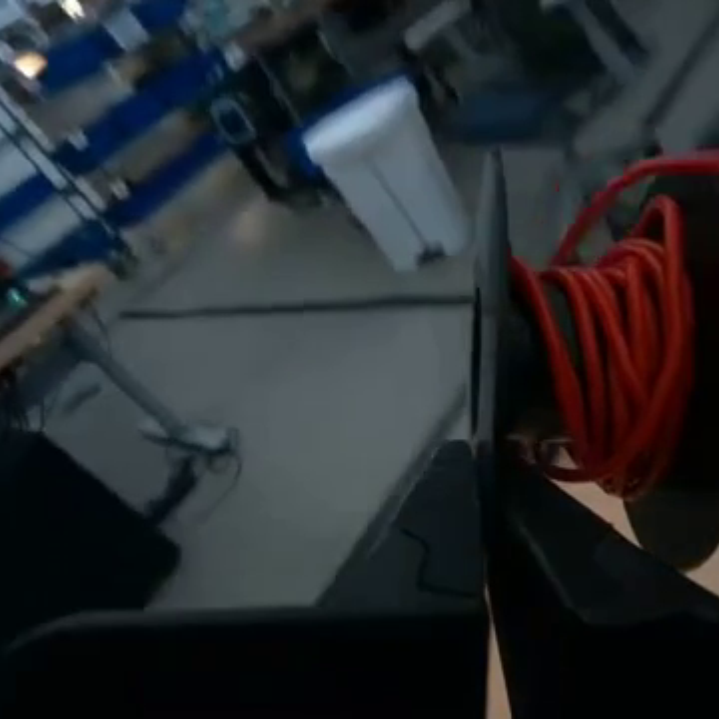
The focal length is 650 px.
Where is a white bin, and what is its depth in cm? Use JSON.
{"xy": [372, 148], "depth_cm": 227.7}
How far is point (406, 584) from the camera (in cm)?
6.2
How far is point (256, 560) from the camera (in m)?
1.76
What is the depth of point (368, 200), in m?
2.45
